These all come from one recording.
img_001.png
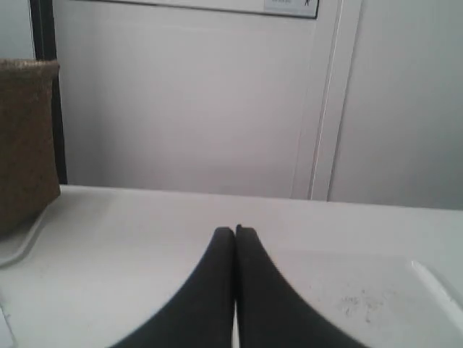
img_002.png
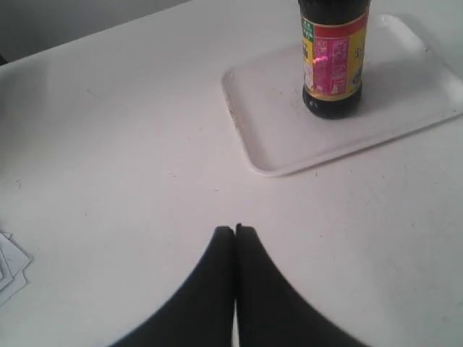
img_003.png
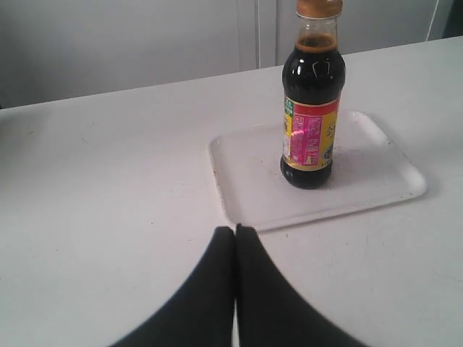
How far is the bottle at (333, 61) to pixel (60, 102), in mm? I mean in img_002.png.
Around 412mm, point to point.
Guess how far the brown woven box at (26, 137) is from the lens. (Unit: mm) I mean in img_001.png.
Depth: 536mm.
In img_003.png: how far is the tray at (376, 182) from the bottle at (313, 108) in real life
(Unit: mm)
Straight line: 158mm.
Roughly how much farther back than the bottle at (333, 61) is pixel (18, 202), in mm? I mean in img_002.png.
Just about 102mm.
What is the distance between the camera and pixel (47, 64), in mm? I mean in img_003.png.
976mm from the camera.
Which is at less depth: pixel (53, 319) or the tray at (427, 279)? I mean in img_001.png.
Pixel (53, 319), I think.
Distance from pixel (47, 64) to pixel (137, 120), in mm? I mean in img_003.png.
526mm or so.
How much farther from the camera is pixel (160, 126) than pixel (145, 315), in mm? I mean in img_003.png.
By about 254mm.
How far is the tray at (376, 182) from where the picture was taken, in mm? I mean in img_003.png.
The depth is 462mm.
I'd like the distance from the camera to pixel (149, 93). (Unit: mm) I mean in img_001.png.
Roughly 1007mm.
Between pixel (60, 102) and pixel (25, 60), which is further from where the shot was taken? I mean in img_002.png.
I'd go with pixel (25, 60).
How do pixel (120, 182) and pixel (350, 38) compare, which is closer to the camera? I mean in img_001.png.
Looks like pixel (350, 38).
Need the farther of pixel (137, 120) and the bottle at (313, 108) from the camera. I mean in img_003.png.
Pixel (137, 120) sits farther back.
